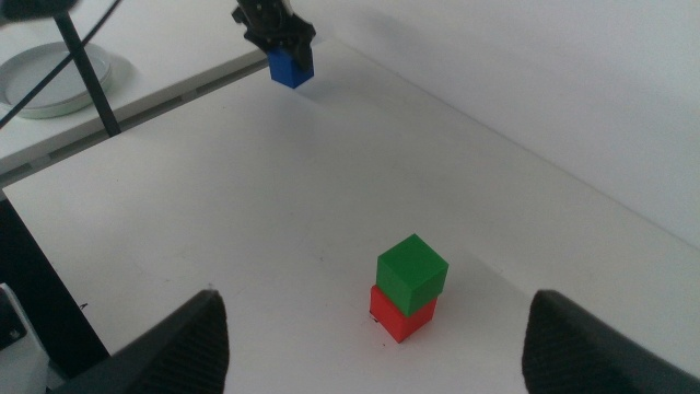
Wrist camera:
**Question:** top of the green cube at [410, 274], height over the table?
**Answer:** 11.0 centimeters

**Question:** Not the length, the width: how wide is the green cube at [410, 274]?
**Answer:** 6.5 centimeters

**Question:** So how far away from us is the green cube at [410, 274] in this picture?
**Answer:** 46.4 centimeters

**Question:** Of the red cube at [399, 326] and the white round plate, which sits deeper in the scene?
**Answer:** The white round plate

